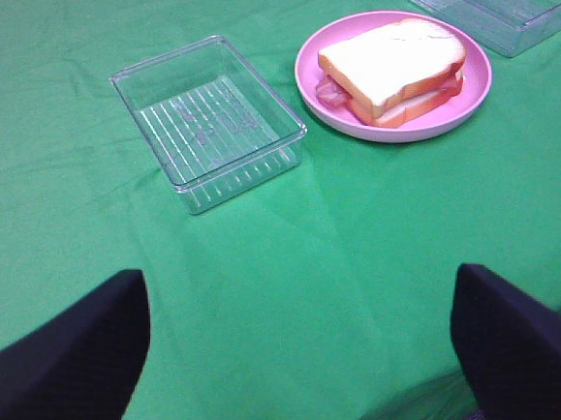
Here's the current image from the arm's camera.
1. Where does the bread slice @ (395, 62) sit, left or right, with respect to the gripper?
right
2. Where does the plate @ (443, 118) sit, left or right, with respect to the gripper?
right
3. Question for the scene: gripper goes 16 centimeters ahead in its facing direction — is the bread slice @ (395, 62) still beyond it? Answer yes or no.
Yes.
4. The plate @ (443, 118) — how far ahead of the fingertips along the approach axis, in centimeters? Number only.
38.6
